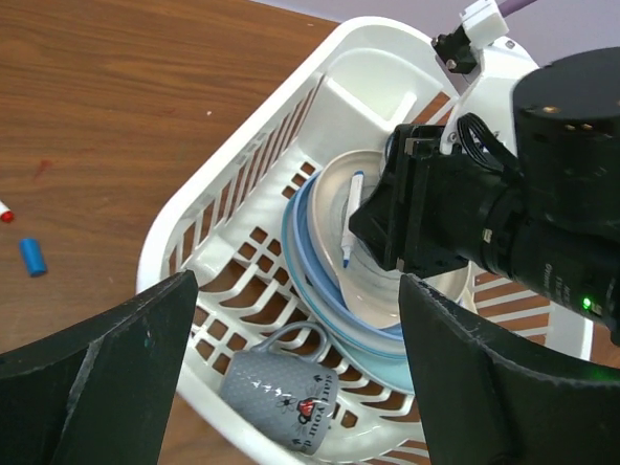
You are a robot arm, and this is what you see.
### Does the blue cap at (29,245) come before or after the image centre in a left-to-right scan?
before

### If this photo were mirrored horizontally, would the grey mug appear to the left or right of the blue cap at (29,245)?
left

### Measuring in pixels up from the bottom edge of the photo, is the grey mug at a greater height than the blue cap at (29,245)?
no

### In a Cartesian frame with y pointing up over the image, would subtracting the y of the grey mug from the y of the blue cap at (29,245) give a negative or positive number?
positive

